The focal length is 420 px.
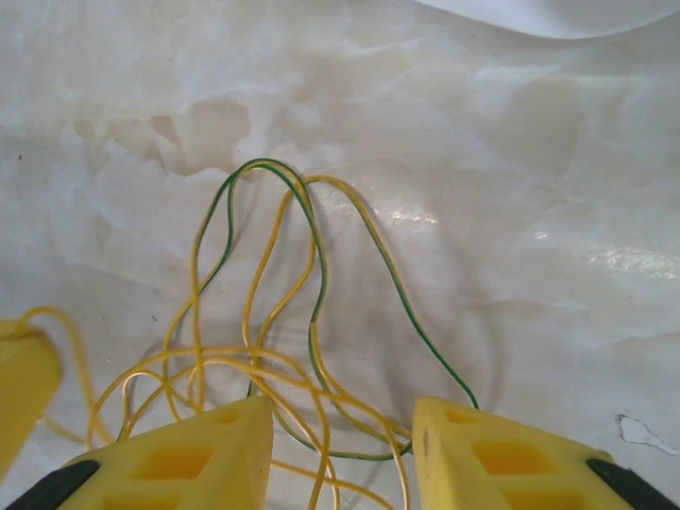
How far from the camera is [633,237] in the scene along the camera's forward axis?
10.9 centimetres

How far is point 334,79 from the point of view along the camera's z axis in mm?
127

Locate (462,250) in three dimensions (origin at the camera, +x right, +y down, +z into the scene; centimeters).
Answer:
(3.6, -0.3, 12.2)

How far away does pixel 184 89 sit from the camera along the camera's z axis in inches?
5.61

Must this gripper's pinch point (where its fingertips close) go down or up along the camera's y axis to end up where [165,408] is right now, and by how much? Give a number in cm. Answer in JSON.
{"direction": "down", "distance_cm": 2.3}

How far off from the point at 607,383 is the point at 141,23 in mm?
187

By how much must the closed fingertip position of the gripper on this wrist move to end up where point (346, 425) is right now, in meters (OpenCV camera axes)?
(0.002, 0.021, 0.047)

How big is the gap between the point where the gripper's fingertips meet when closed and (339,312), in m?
0.047

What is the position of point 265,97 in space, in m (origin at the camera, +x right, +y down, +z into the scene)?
(-0.024, -0.052, 0.134)

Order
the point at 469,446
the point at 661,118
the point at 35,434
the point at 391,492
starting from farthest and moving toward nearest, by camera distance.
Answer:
the point at 35,434
the point at 391,492
the point at 661,118
the point at 469,446

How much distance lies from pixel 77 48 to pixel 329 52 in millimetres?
100

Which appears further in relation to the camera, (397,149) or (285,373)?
(285,373)

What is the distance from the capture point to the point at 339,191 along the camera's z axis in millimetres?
131

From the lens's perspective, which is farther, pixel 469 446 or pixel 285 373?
pixel 285 373

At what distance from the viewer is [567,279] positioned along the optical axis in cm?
11.5

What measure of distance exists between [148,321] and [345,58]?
11.9 centimetres

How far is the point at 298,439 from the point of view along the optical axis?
0.147m

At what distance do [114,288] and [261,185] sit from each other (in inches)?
3.02

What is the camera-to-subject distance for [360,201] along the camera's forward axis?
129 mm

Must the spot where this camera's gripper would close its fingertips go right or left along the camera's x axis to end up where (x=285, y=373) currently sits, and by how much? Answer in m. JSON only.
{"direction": "left", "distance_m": 0.020}

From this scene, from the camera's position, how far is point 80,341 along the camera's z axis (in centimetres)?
17.2

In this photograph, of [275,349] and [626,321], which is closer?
[626,321]

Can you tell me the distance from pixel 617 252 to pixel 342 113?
86 mm

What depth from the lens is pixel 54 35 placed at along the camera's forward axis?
156 mm

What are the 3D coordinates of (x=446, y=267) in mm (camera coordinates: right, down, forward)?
(32, 2, 124)

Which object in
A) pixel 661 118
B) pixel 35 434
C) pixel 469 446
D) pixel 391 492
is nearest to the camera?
pixel 469 446
